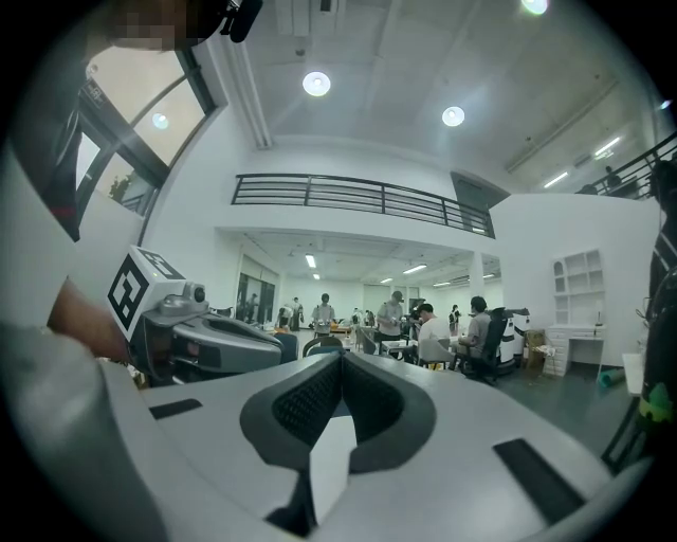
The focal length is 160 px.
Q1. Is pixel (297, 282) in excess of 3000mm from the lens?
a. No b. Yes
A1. b

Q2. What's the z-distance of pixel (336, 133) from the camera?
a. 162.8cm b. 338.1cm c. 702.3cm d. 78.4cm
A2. b

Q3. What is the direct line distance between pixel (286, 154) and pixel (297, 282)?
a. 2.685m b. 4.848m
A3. b

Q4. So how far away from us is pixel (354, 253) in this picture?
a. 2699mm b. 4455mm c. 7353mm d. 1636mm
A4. b

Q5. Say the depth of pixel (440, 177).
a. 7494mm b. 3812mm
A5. b

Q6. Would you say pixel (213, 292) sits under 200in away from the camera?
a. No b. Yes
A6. b

